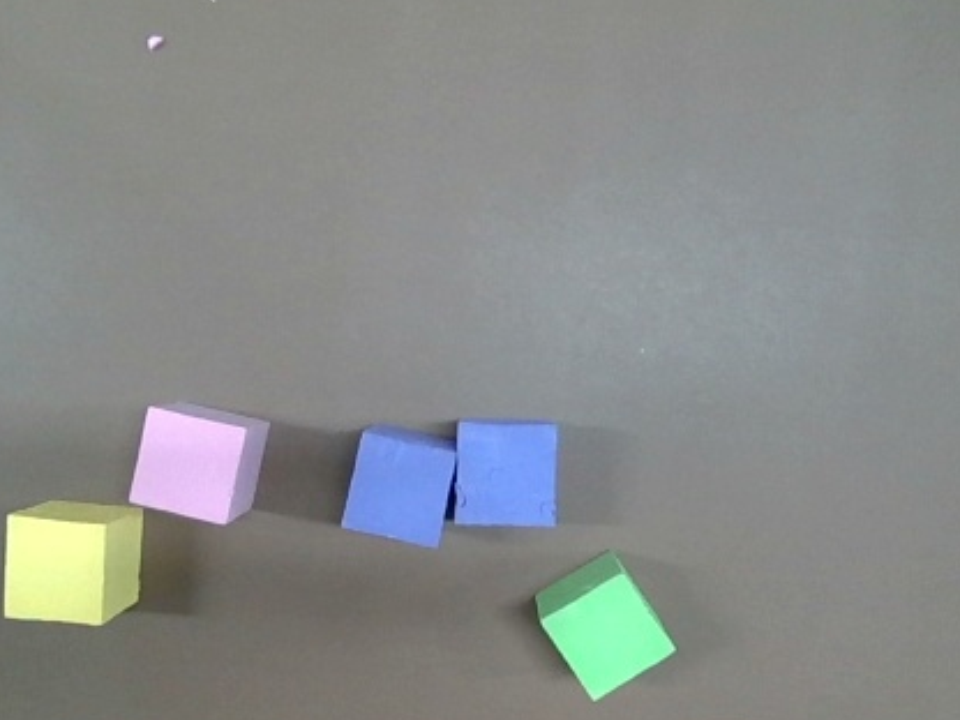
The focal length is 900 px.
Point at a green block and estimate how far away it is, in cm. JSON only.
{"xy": [598, 619], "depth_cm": 53.4}
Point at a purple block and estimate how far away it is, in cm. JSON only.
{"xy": [405, 465], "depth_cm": 52.6}
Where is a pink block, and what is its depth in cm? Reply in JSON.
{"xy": [199, 462], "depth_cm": 52.2}
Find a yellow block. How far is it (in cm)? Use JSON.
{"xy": [70, 550], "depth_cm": 52.9}
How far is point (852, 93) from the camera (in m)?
0.57
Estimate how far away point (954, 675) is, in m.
0.60
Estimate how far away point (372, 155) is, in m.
0.57
